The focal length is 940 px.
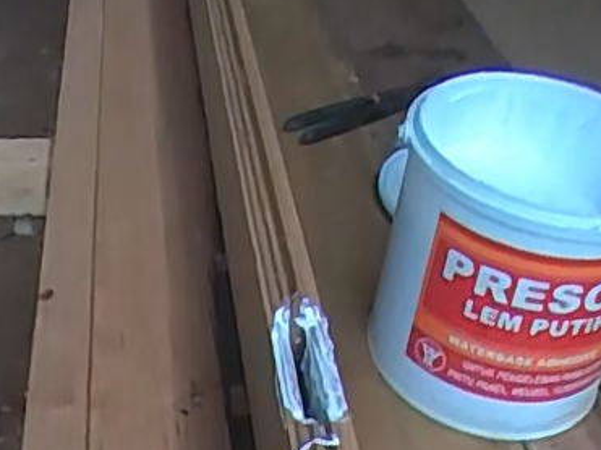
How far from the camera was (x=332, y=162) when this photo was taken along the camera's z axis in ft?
3.186

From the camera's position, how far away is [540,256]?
23.04 inches

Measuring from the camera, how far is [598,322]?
62.5 cm

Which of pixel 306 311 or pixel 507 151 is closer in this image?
pixel 306 311

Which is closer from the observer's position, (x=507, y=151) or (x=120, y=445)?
(x=120, y=445)

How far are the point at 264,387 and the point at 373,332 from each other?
99 mm

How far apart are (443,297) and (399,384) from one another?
0.287 ft

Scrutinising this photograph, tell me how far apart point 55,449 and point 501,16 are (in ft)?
3.881

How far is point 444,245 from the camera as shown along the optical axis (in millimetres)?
607

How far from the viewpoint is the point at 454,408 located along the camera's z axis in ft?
2.178

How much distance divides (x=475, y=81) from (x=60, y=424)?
37.8 centimetres

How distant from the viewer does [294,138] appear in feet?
3.235

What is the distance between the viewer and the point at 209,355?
0.699m

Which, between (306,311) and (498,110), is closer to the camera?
(306,311)

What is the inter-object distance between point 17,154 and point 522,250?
0.511 metres

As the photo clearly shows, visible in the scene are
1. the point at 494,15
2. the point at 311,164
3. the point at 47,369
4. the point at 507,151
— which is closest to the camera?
the point at 47,369

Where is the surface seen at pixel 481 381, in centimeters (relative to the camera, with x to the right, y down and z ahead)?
(12.2, 10.5, 64.2)

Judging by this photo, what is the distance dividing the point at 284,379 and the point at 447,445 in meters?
0.172

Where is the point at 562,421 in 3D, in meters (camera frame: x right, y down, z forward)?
(0.184, 0.138, 0.675)

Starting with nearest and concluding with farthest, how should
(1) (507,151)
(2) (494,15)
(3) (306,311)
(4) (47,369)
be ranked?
(3) (306,311)
(4) (47,369)
(1) (507,151)
(2) (494,15)

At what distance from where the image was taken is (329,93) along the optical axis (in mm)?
1044

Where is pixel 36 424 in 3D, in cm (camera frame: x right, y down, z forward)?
(-17.3, 13.1, 61.8)

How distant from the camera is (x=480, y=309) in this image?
0.614 metres
